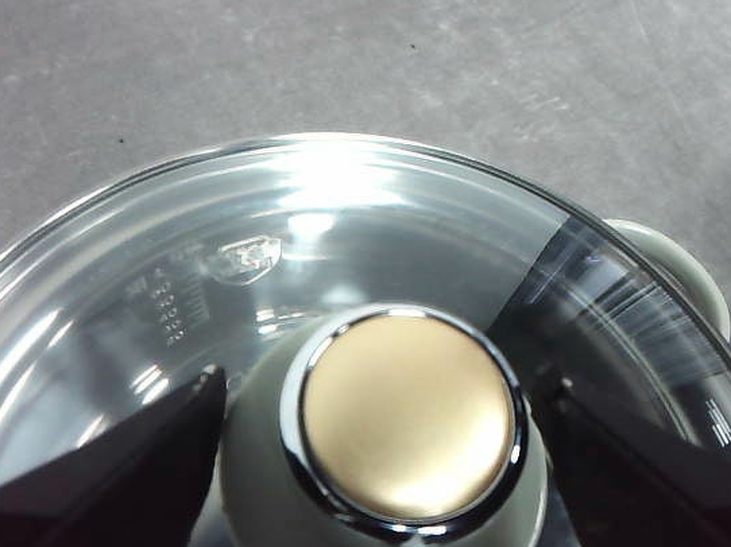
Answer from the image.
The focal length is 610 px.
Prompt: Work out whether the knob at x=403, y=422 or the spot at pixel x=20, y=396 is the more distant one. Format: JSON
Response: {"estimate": "spot at pixel x=20, y=396"}

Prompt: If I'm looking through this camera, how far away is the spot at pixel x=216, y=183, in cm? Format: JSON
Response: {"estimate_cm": 20.3}

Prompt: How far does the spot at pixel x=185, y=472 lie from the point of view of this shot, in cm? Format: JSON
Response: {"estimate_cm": 11.0}

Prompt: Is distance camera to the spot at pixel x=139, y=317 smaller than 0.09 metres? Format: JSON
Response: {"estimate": false}

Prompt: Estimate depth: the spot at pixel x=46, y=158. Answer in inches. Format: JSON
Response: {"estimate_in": 14.4}

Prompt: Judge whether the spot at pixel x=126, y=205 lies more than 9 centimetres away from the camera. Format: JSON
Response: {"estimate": true}

